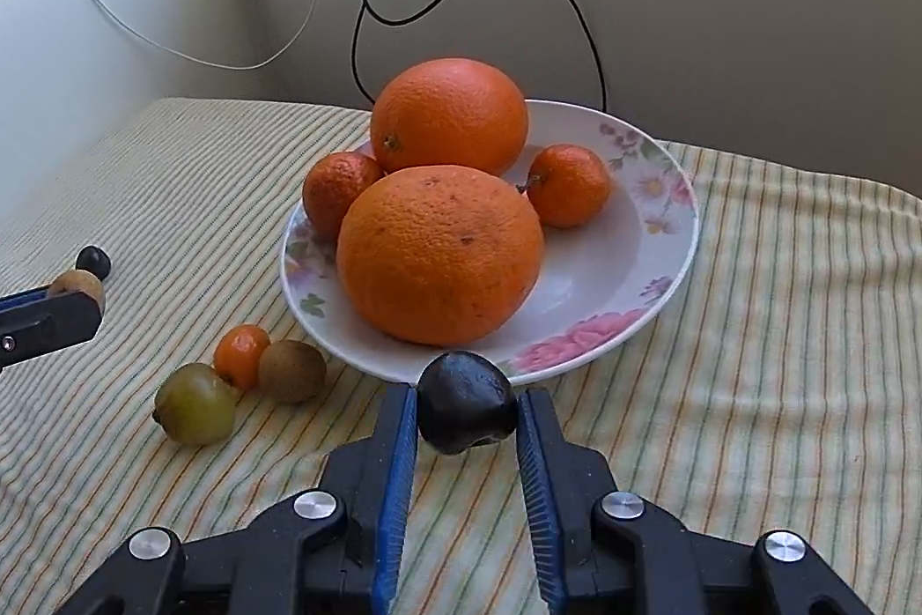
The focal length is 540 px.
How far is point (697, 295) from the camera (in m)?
0.211
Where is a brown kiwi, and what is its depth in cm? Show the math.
Pixel: (292, 366)
Endpoints: (292, 340), (292, 403)
Size in the image = 403 - 340 = 63 px
True size ≈ 2.4 cm
Depth = focal length · true size / size in the image = 540 · 2.4 / 63 = 20.6 cm
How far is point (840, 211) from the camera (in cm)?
22.3
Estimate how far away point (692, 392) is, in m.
0.179
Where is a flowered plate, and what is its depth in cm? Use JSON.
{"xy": [606, 275], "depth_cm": 21.0}
